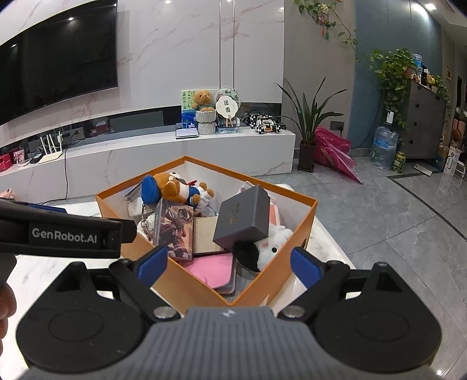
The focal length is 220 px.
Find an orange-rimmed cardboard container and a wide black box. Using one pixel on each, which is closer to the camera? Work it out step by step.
Orange-rimmed cardboard container: pixel (177, 285), depth ≈ 23.0 cm
Wide black box: pixel (244, 215), depth ≈ 28.9 cm
Depths: 23.0 < 28.9
Closer to the camera: orange-rimmed cardboard container
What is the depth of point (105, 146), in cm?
128.6
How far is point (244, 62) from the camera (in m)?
1.353
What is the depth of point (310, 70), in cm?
147.6
